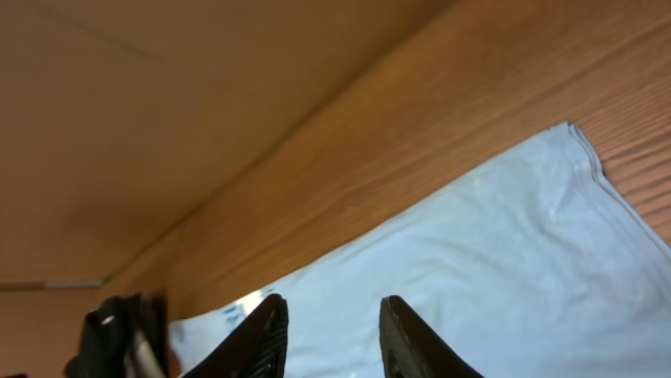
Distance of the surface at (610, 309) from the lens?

Approx. 26.0 cm

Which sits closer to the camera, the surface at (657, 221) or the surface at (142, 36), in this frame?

The surface at (657, 221)

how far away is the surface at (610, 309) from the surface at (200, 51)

Approx. 45.4 cm

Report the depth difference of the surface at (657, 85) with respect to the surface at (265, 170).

Approx. -31.8 cm

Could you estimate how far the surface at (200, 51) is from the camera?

Approx. 37.9 cm

